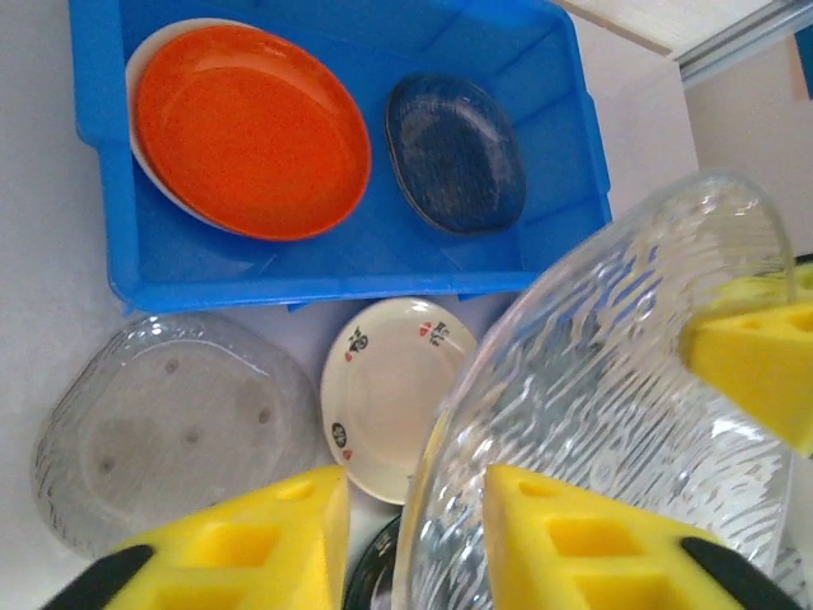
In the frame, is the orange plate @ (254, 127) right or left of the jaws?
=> left
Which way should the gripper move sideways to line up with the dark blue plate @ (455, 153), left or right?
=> right
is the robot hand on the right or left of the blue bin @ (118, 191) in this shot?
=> right
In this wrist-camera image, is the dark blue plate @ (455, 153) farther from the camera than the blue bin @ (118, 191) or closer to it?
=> farther
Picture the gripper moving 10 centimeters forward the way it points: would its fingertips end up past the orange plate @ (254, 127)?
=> no
